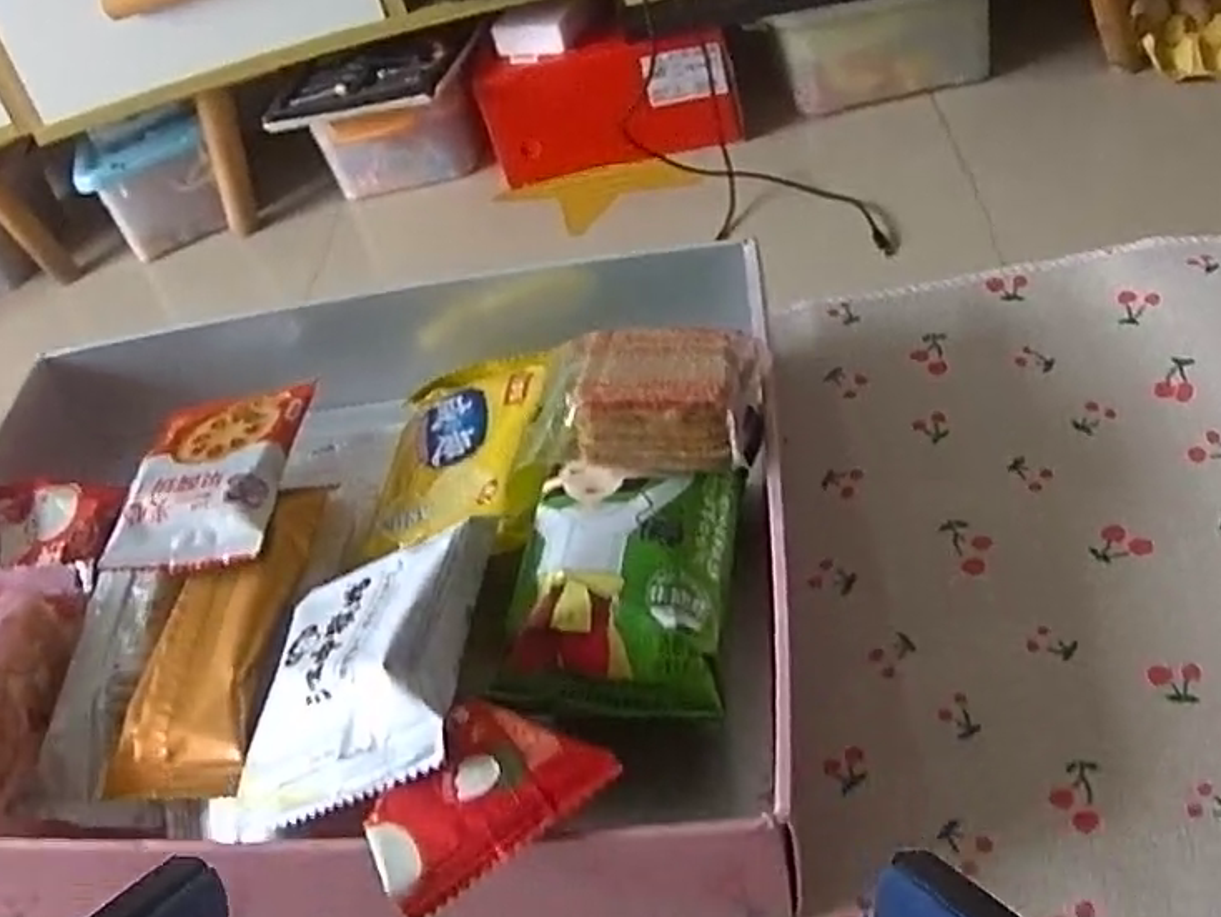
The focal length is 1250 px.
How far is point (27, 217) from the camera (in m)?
1.193
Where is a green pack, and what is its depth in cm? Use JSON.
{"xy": [634, 594], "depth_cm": 27.4}
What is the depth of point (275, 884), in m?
0.263
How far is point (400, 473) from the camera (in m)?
0.354
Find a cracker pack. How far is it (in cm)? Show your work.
Pixel: (659, 395)
Endpoints: (571, 402), (762, 402)
Size in the image = 762 - 571 = 191 px
True size ≈ 4.7 cm
Distance = focal length * true size / size in the image = 1250 * 4.7 / 191 = 30.8 cm
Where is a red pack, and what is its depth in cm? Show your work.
Pixel: (484, 802)
Endpoints: (373, 862), (557, 733)
Size in the image = sqrt((557 - 373)^2 + (862 - 733)^2) = 225 px
True size ≈ 4.4 cm
Distance = focal length * true size / size in the image = 1250 * 4.4 / 225 = 24.4 cm
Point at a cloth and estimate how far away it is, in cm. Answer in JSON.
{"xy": [1216, 594], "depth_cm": 28.3}
